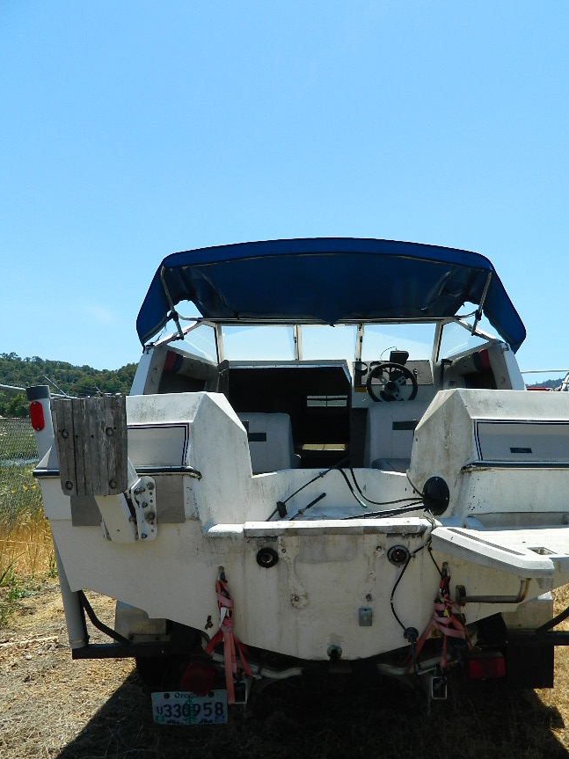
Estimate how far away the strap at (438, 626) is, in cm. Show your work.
Opposite edges: (447, 569), (411, 667)
Real span ~ 38.6 cm
Span in pixels = sqrt((447 - 411)**2 + (667 - 569)**2) = 104 px
Focal length ~ 650 px
Depth = focal length * real span / span in pixels = 650 * 38.6 / 104 = 241.2 cm
